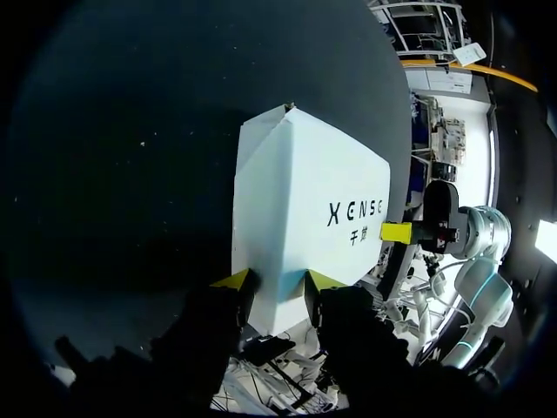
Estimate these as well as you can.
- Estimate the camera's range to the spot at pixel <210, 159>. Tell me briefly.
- Estimated at 100 millimetres.
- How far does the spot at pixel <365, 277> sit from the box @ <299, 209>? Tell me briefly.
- Just about 1530 millimetres.
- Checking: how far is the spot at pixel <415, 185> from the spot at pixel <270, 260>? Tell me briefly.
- Roughly 4576 millimetres in a straight line.
